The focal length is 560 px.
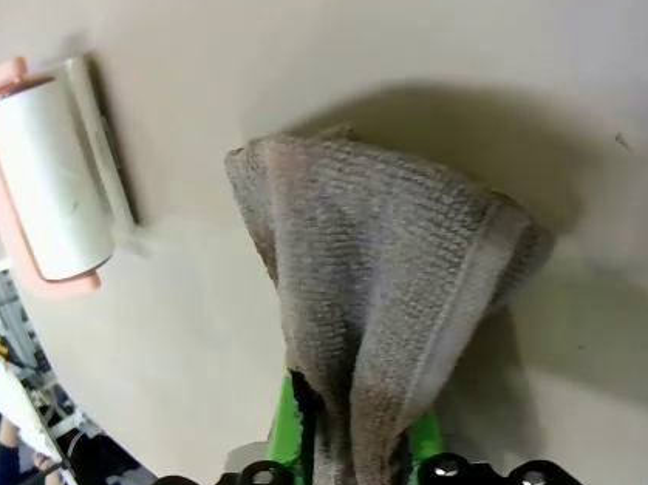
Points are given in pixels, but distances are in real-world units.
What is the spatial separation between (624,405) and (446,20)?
4.81 inches

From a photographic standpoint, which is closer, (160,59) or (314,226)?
(314,226)

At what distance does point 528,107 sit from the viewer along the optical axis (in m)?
0.135

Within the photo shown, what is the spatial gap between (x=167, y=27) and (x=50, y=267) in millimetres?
147

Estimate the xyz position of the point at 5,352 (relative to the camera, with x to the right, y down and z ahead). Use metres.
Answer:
(-1.225, 0.425, 1.909)

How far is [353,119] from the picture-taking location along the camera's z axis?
0.581 ft

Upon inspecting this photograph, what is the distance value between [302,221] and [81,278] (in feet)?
0.707

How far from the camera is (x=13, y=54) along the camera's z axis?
1.218 feet

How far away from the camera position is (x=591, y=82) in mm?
120

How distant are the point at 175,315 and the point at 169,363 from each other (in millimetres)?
65

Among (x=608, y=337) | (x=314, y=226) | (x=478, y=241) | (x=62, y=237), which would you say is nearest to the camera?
(x=478, y=241)

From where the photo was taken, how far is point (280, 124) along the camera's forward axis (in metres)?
0.202

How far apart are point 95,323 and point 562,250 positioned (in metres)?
0.434

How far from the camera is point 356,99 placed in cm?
17.3

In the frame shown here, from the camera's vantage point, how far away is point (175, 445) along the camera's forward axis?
466 mm

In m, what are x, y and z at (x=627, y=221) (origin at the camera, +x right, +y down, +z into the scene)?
(0.076, -0.005, 0.128)

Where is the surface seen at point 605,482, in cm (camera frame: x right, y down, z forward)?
(9.5, 8.1, 16.2)

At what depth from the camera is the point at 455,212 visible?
0.329 ft

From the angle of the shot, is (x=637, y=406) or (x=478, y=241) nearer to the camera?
(x=478, y=241)

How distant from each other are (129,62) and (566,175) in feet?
0.697

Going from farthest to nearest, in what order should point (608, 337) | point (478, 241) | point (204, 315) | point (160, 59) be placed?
point (204, 315), point (160, 59), point (608, 337), point (478, 241)

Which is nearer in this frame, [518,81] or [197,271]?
[518,81]

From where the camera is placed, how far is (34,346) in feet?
6.091
